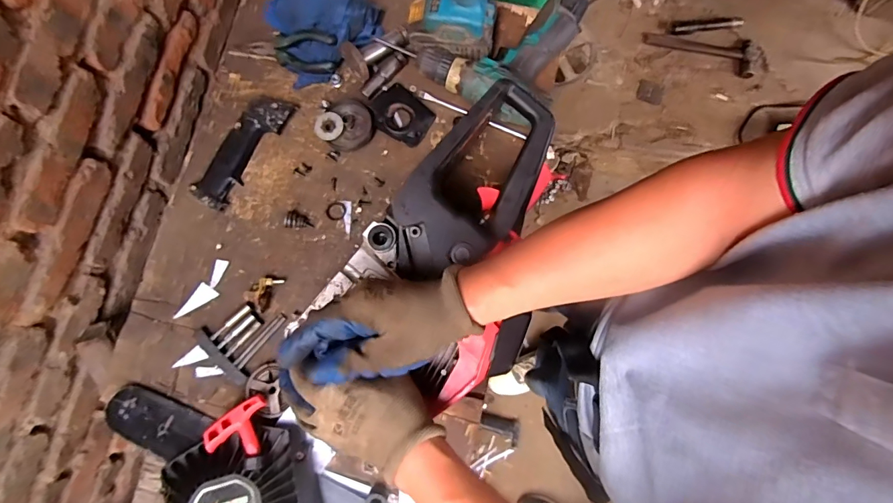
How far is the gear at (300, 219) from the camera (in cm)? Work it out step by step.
Edges: (283, 225), (314, 224)
Physical size ≈ 4.0 cm
Size in pixels = sqrt((314 - 283)^2 + (225 - 224)^2) = 31 px
Focal length ≈ 440 px
Distance = focal length * physical size / size in pixels = 440 * 4.0 / 31 = 56.8 cm
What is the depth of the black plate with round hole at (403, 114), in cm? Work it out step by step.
Edges: (371, 100), (424, 137)
Physical size ≈ 9.0 cm
Size in pixels = sqrt((424 - 371)^2 + (137 - 100)^2) = 65 px
Distance = focal length * physical size / size in pixels = 440 * 9.0 / 65 = 60.9 cm
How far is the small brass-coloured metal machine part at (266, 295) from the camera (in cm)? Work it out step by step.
Edges: (282, 277), (259, 312)
Physical size ≈ 5.4 cm
Size in pixels = sqrt((282 - 259)^2 + (312 - 277)^2) = 42 px
Distance = focal length * physical size / size in pixels = 440 * 5.4 / 42 = 56.6 cm
